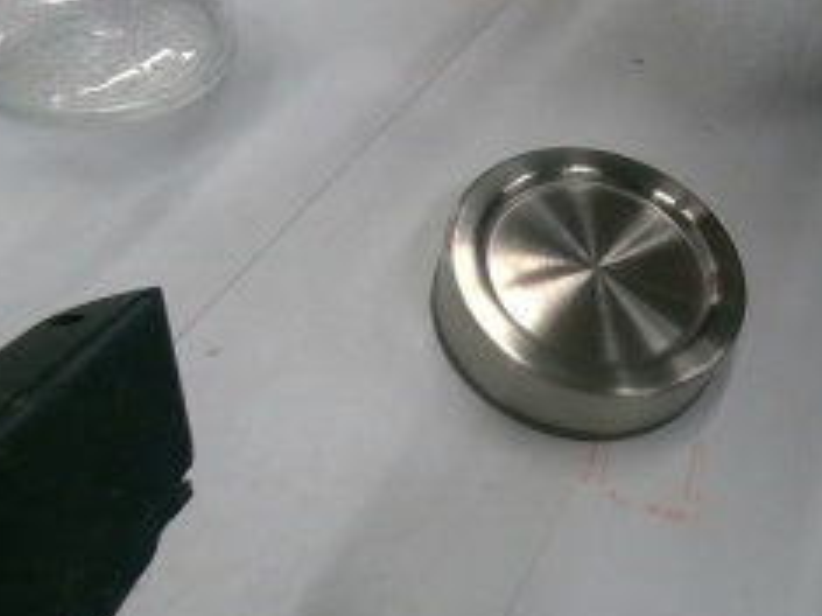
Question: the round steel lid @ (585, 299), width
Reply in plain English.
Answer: 6.7 centimeters wide.

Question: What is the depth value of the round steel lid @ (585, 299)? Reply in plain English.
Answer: The camera is 17.0 centimeters from the round steel lid @ (585, 299).

